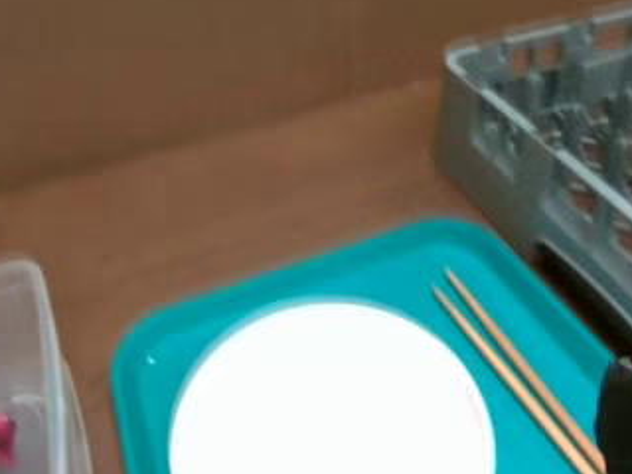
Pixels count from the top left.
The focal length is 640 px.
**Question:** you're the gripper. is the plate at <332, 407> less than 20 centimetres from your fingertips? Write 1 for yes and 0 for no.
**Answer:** 0

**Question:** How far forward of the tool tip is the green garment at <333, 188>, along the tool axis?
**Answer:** Green garment not found.

